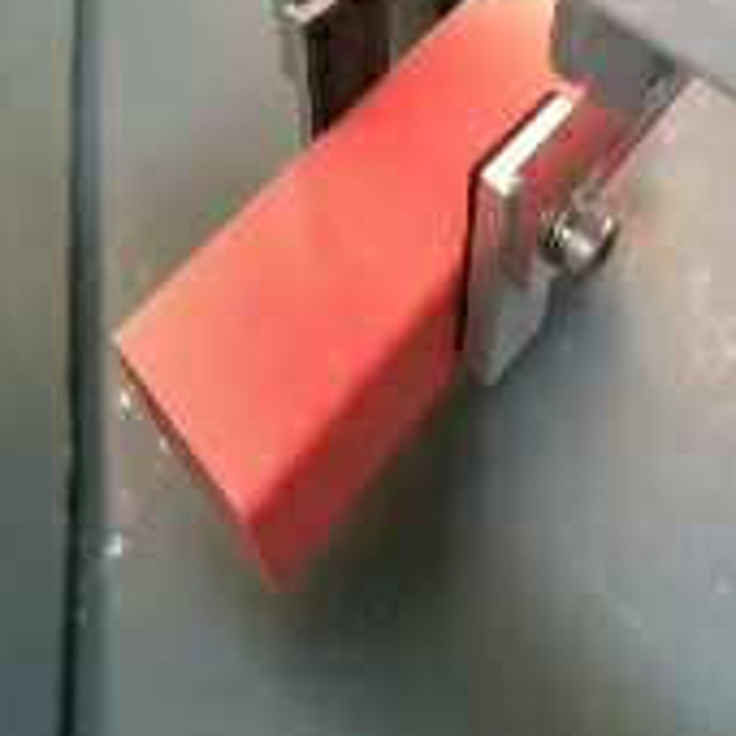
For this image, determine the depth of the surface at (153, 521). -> Around 169 mm.
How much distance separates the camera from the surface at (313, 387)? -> Around 122 mm.
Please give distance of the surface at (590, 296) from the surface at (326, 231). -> Around 89 mm.
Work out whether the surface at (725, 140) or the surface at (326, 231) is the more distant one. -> The surface at (725, 140).
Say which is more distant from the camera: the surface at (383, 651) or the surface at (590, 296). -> The surface at (590, 296).
